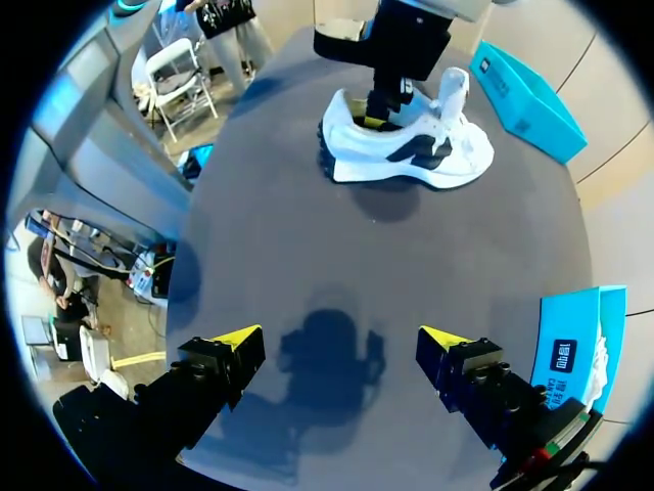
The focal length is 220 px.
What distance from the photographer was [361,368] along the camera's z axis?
0.24m

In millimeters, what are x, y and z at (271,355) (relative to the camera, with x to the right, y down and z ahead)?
(-91, 135, 246)

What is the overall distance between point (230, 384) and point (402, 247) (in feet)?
0.84

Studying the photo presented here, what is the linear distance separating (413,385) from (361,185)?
29.2cm

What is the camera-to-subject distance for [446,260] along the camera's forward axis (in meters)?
0.28

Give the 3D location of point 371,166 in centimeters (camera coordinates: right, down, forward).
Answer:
(4.0, -11.5, 27.2)

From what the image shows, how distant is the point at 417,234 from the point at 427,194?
7.0 cm

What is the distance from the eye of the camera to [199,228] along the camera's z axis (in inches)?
11.23

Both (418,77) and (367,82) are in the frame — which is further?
(367,82)

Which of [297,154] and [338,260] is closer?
[338,260]

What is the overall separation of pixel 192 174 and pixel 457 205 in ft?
3.56

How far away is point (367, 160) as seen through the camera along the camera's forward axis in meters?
0.26

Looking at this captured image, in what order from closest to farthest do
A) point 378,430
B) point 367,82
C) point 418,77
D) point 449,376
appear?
point 449,376
point 418,77
point 378,430
point 367,82

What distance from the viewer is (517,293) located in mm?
267

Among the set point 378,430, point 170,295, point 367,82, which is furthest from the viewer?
point 367,82

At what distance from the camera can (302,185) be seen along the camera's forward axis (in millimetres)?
303

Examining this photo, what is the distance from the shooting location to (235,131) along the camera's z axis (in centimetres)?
33.3

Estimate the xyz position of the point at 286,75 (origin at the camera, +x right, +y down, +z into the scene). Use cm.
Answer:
(-13.4, -43.0, 38.2)

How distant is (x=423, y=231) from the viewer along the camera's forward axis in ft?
0.95

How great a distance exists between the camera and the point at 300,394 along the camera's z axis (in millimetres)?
234

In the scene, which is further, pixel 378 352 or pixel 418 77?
pixel 378 352

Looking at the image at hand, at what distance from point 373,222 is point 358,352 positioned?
17.3 cm

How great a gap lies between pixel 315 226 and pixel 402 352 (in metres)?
0.20
